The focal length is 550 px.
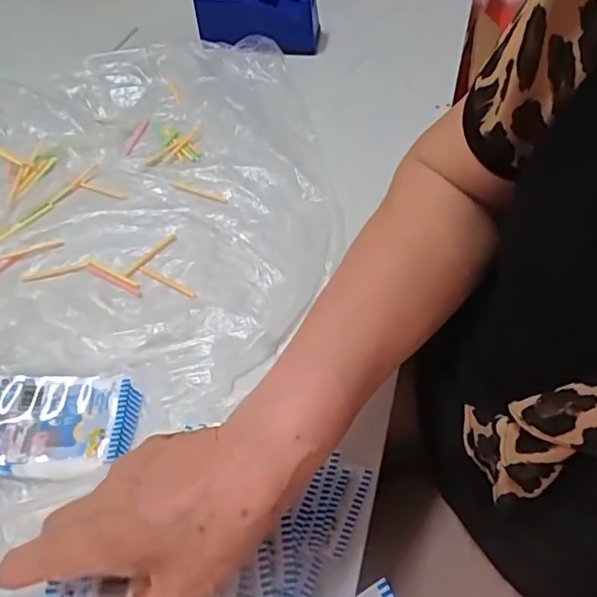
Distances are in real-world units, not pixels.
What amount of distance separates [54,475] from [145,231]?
23.2 centimetres

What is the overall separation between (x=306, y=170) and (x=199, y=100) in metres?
0.174

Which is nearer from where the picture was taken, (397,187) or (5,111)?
(397,187)

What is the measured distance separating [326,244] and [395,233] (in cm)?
17.7

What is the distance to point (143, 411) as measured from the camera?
42.0 centimetres

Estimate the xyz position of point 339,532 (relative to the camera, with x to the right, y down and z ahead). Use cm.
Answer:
(2.7, 15.0, 36.0)

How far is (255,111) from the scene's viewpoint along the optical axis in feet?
1.963

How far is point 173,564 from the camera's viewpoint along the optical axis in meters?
0.259

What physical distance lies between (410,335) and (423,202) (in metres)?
0.081

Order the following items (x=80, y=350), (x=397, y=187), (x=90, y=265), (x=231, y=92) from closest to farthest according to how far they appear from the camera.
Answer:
(x=397, y=187) → (x=80, y=350) → (x=90, y=265) → (x=231, y=92)

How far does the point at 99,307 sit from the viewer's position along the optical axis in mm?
470

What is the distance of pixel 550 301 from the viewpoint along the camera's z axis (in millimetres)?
445

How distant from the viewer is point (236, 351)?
43.5 centimetres

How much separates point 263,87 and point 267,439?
470 millimetres

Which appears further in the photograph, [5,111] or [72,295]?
[5,111]

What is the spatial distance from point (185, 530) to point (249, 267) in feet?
0.893

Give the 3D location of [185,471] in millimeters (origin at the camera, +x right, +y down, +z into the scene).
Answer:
(-55, 84, 275)

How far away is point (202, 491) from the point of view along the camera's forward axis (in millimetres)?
265

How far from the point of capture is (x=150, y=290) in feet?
1.602

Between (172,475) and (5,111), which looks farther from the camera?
(5,111)

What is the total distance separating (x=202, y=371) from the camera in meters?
0.427

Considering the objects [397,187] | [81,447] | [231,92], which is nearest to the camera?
[397,187]

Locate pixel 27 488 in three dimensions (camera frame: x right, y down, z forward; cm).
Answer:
(-18.5, 13.0, 39.0)
